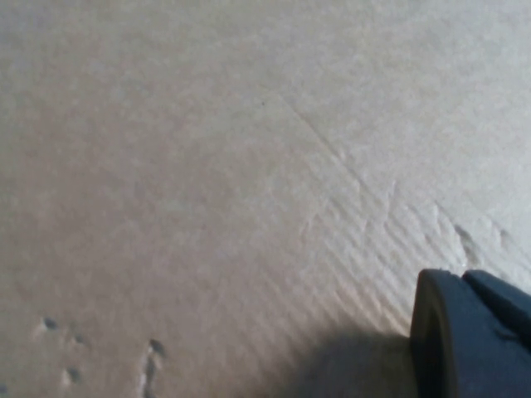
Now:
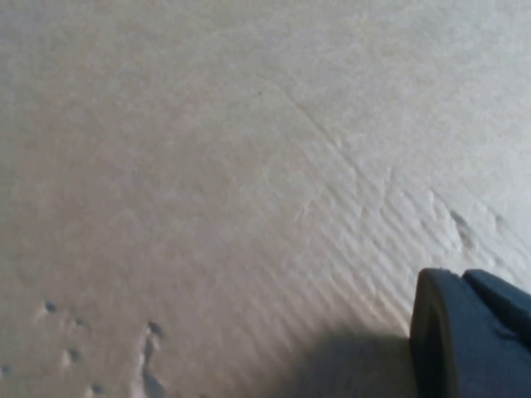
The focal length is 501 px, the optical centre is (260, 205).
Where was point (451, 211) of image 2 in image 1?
[456, 225]
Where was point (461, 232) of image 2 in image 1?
[466, 247]
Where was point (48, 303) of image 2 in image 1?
[47, 320]
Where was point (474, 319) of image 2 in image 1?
on the gripper
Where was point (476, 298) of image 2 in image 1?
on the gripper
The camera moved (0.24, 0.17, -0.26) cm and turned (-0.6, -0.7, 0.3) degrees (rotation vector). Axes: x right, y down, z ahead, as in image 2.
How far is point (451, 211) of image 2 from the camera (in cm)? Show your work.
Match in image 1: (456, 225)
Lens distortion: small
Corrected for the turn = (456, 225) rotated by (0.6, 0.7, -0.3) degrees = (463, 219)
Parallax in x = 463 - 451 = 12 px
Pixels from centre = 463 - 260 = 203 px
Depth = (focal length × move right - pixels from centre × move ahead) / parallax = (501 × 0.24 - 203 × (-0.26)) / 12 = (120.24 - (-52.78)) / 12 = 173.02 / 12 = 14.4 cm
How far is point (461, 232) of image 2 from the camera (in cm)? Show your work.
Match in image 1: (466, 247)
Lens distortion: small
Corrected for the turn = (466, 247) rotated by (0.6, 0.7, -0.3) degrees = (473, 241)
Parallax in x = 473 - 461 = 12 px
Pixels from centre = 473 - 260 = 213 px
Depth = (focal length × move right - pixels from centre × move ahead) / parallax = (501 × 0.24 - 213 × (-0.26)) / 12 = (120.24 - (-55.38)) / 12 = 175.62 / 12 = 14.6 cm
